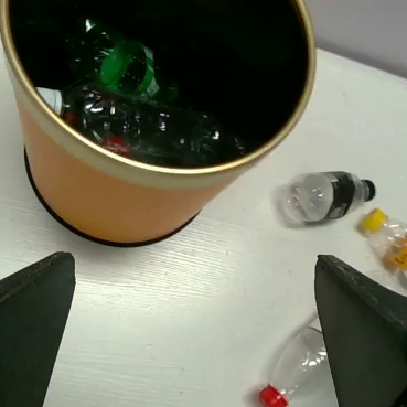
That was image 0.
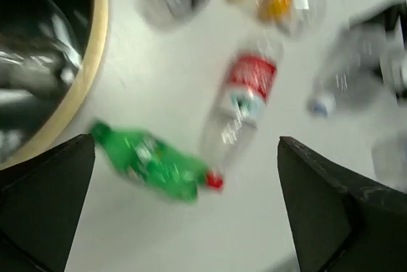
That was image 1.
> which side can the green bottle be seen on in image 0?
left
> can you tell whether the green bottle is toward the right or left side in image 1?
left
